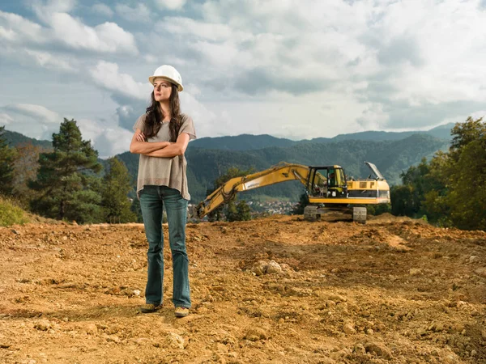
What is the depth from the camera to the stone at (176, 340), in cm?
313.7
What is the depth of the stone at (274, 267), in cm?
575.4
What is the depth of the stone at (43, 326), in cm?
335.4
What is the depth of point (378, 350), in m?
3.07
